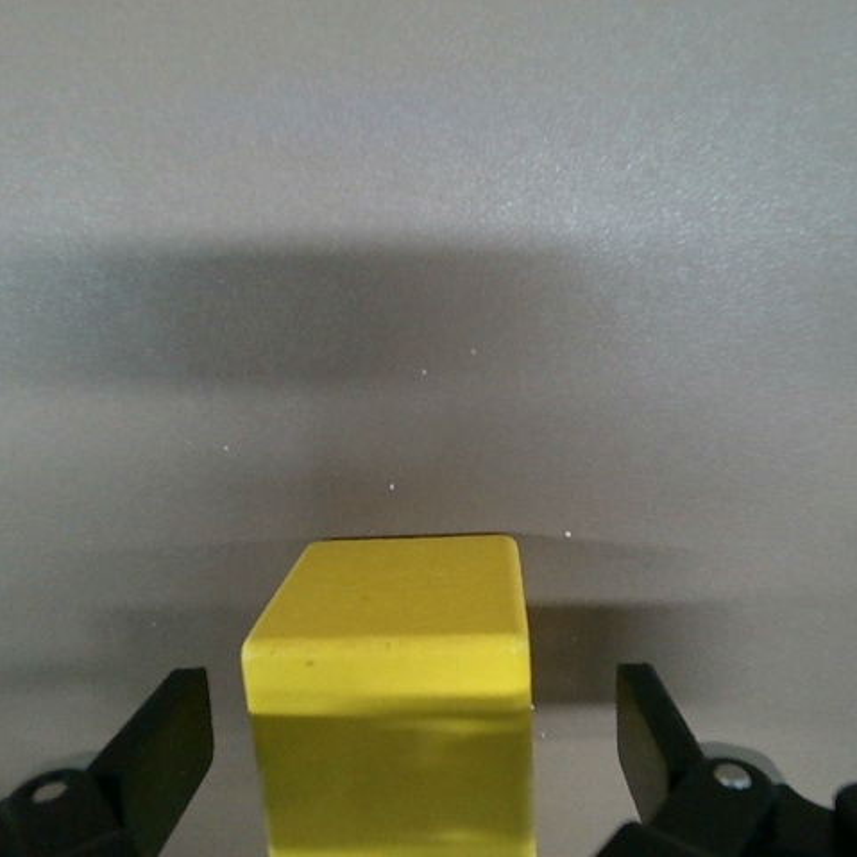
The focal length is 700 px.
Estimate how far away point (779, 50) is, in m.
0.137
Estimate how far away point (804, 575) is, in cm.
16.1
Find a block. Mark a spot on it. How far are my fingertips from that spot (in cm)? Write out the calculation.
Where the fingertips would meet: pixel (415, 682), depth ≈ 16.4 cm
Block: pixel (387, 670), depth ≈ 12.4 cm
Forward = object depth - fingertip depth = 12.4 - 16.4 = -4.0 cm
Right of the fingertips ≈ -0.2 cm
Down from the fingertips ≈ -1.7 cm
Total distance = √(forward² + right² + down²) = √((-4.0)² + (-0.2)² + (-1.7)²) = 4.4 cm
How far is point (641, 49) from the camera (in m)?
0.138
